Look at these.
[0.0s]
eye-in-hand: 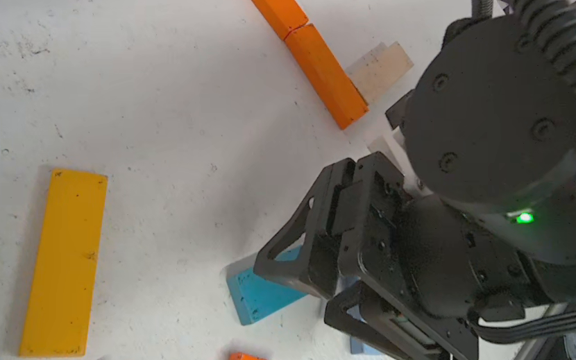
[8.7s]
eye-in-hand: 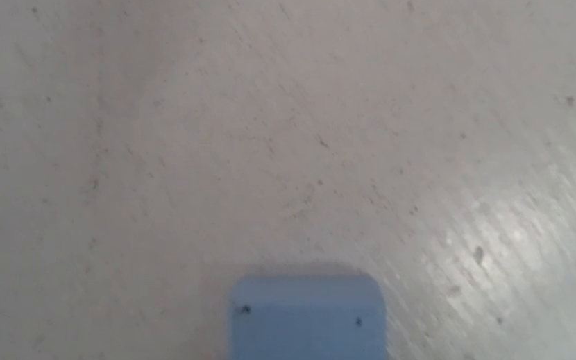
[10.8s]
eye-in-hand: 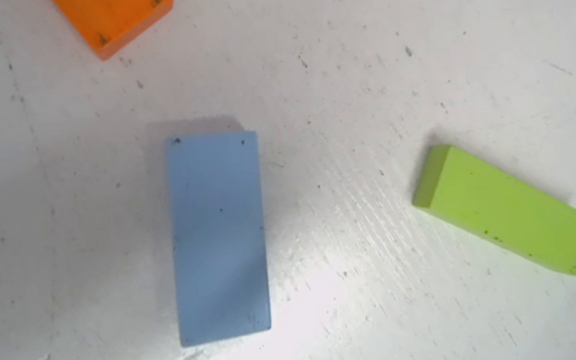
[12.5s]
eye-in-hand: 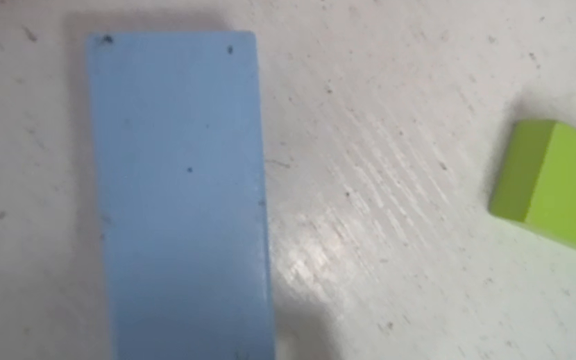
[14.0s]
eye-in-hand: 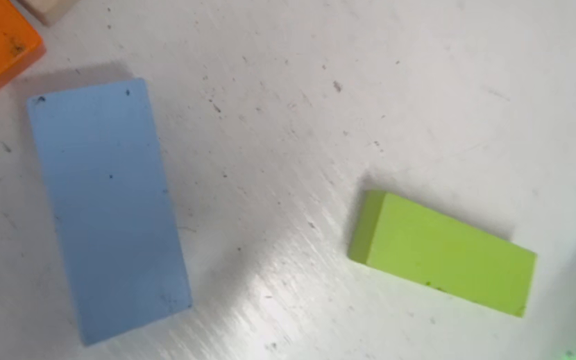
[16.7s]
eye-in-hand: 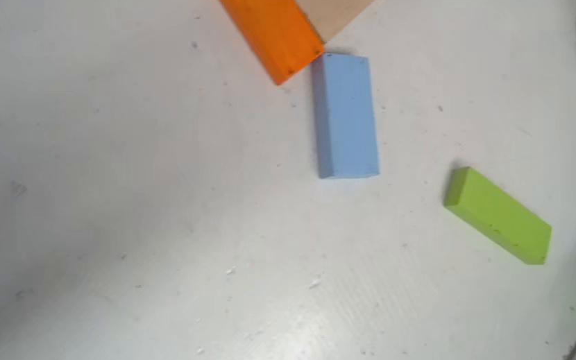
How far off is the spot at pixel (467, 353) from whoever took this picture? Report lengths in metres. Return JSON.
{"answer_m": 0.277}
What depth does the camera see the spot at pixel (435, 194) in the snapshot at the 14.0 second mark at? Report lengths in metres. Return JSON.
{"answer_m": 0.176}
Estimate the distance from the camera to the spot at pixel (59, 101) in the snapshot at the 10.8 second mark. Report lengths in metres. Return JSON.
{"answer_m": 0.138}
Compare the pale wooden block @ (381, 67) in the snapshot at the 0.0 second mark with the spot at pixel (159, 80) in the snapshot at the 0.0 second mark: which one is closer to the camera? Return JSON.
{"answer": "spot at pixel (159, 80) in the snapshot at the 0.0 second mark"}
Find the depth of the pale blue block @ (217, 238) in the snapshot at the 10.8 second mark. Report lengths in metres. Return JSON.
{"answer_m": 0.150}
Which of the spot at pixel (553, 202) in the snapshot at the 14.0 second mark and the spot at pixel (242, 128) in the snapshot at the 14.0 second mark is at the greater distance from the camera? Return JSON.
{"answer": "spot at pixel (553, 202) in the snapshot at the 14.0 second mark"}
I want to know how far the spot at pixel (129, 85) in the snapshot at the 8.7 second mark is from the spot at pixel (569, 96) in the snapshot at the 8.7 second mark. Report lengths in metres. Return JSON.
{"answer_m": 0.084}
